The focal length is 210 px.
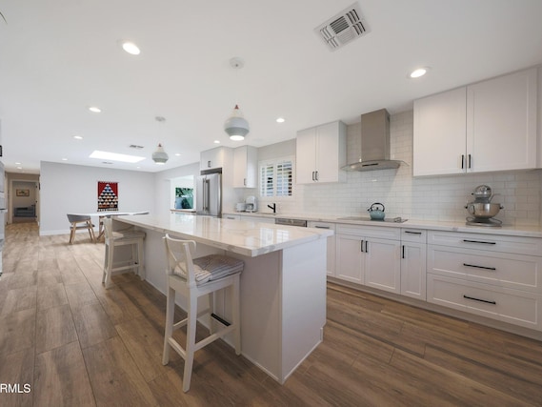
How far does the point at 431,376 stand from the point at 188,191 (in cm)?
890

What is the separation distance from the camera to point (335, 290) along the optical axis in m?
2.78

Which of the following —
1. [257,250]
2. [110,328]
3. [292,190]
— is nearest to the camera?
[257,250]

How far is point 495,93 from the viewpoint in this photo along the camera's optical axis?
216 cm

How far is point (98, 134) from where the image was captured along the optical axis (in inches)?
158

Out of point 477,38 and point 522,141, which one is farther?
point 522,141

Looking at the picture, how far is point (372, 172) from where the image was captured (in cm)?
326

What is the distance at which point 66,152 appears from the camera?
540 cm

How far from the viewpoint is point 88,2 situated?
53.4 inches

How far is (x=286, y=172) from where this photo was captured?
4.45 metres

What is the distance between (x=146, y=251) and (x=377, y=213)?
10.6 ft

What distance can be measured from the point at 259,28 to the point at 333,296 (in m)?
2.75

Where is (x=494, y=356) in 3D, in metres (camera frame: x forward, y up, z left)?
(1.64, -1.15, -1.67)

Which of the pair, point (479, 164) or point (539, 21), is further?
point (479, 164)

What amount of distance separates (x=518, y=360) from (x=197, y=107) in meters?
3.92

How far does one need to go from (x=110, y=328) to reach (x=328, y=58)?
306cm

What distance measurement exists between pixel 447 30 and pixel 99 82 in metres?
3.20

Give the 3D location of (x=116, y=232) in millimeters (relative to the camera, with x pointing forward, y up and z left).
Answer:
(2926, -397, 2151)

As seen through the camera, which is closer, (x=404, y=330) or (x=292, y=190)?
(x=404, y=330)

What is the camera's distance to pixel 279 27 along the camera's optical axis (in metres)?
1.58

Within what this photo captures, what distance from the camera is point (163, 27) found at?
156cm

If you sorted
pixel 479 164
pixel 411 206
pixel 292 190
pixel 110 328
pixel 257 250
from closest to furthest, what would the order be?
pixel 257 250 < pixel 110 328 < pixel 479 164 < pixel 411 206 < pixel 292 190

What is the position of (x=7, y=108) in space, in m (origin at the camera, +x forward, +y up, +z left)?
(2.82, 1.29, 3.58)
